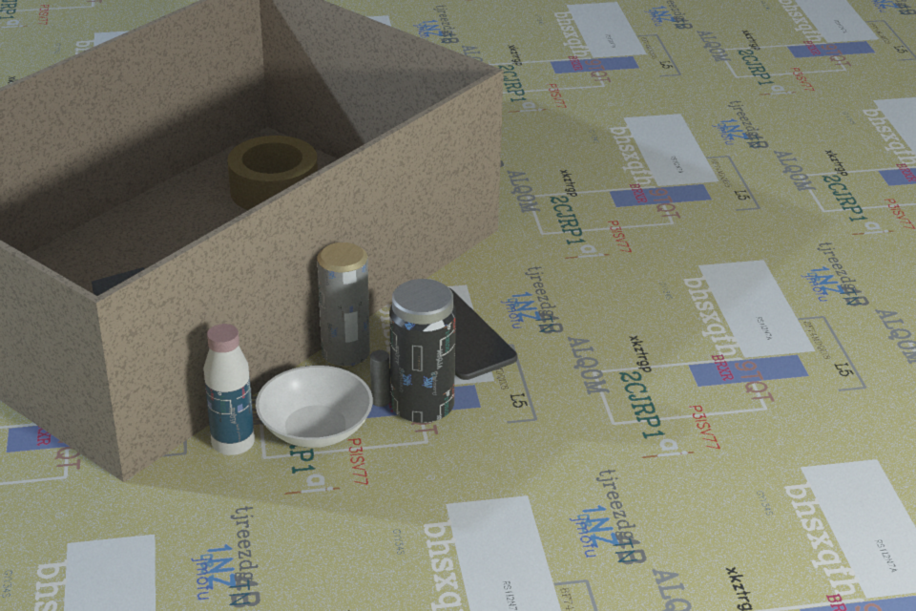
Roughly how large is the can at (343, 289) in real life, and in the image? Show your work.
Real span: about 13.9 cm
Opposite edges: (342, 242), (345, 366)
Apparent span = sqrt((345 - 342)^2 + (366 - 242)^2) = 124 px
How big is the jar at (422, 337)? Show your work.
Real span: about 15.2 cm
Opposite edges: (422, 279), (422, 422)
Apparent span = 422 - 279 = 143 px
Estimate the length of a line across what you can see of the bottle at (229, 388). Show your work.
Real span: about 4.2 cm
Opposite edges: (206, 391), (249, 387)
Apparent span = sqrt((249 - 206)^2 + (391 - 387)^2) = 43 px
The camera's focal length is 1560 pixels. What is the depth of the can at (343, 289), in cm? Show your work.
Distance = focal length * real span / apparent span = 1560 * 13.9 / 124 = 174.9 cm
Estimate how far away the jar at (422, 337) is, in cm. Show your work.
Distance = focal length * real span / apparent span = 1560 * 15.2 / 143 = 165.8 cm
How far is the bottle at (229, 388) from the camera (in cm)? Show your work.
Distance = focal length * real span / apparent span = 1560 * 4.2 / 43 = 152.4 cm
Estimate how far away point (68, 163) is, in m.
1.860
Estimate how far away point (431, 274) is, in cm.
184.6
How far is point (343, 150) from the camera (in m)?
2.037
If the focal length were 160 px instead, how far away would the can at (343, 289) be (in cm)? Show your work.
Distance = focal length * real span / apparent span = 160 * 13.9 / 124 = 17.9 cm
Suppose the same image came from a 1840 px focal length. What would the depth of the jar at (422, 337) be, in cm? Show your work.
Distance = focal length * real span / apparent span = 1840 * 15.2 / 143 = 195.6 cm
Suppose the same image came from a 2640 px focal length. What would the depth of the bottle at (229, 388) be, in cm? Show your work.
Distance = focal length * real span / apparent span = 2640 * 4.2 / 43 = 257.9 cm
